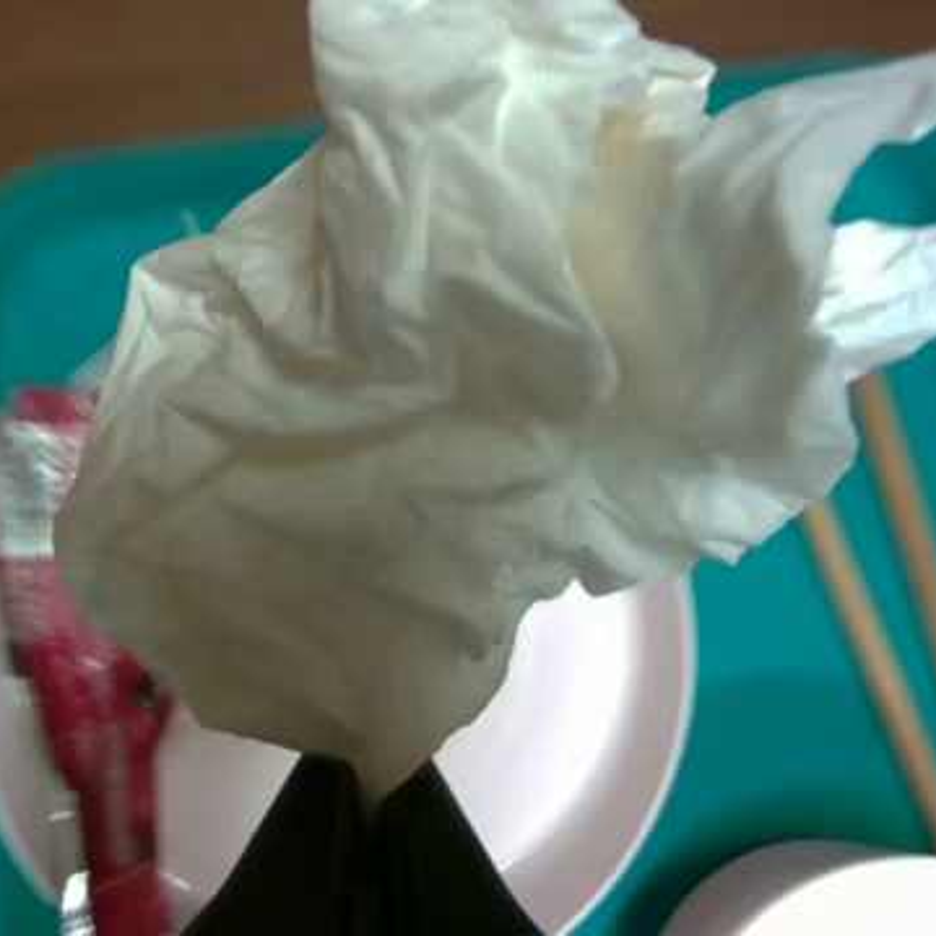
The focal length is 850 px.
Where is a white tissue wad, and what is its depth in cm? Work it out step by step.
Location: (474, 393)
Opposite edges: (293, 167), (801, 506)
Apparent size = sqrt((801 - 293)^2 + (506 - 167)^2) = 611 px
Physical size: about 7.8 cm
Distance from the camera = focal length * physical size / apparent size = 850 * 7.8 / 611 = 10.9 cm
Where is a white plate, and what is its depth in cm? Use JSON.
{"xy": [560, 765], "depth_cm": 22.7}
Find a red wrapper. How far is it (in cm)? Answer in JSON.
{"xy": [102, 703], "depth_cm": 20.6}
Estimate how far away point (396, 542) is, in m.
0.10
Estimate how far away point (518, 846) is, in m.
0.23
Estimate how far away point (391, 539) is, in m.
0.10
